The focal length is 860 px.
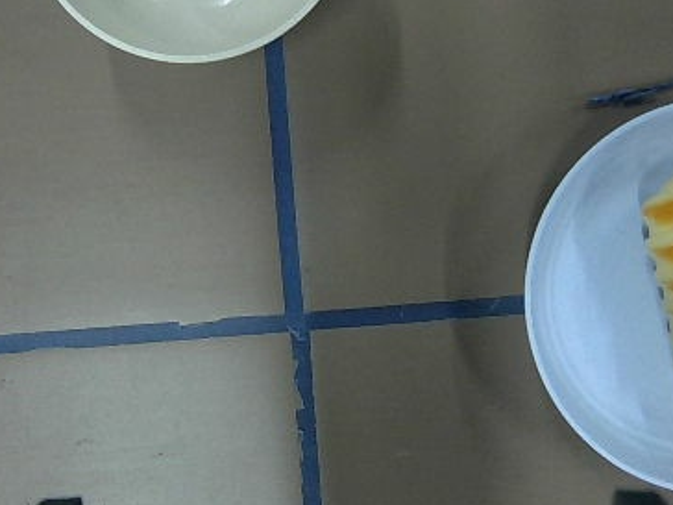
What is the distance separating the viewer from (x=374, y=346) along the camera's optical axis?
1.519ft

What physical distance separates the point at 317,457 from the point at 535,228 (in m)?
0.169

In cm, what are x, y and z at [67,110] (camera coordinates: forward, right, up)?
(44.4, -14.3, 7.6)

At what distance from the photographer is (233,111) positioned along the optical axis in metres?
0.450

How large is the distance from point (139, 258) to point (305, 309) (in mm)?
93

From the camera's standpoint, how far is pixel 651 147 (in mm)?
455

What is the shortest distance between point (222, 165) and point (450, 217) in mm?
124

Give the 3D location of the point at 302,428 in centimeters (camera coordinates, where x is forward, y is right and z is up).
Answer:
(46.4, -1.9, -9.4)

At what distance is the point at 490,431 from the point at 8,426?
25.8 cm

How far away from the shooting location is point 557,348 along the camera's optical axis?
1.510 feet

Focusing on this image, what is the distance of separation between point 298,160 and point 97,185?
0.108 m

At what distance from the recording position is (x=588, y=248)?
1.520ft

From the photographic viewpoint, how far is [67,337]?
453mm

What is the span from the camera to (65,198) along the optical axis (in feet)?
1.468

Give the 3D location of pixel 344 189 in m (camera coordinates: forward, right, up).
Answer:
(0.456, 0.004, 0.034)

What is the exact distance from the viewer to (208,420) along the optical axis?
18.12 inches

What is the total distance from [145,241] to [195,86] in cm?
8.7

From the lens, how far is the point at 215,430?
0.461 meters
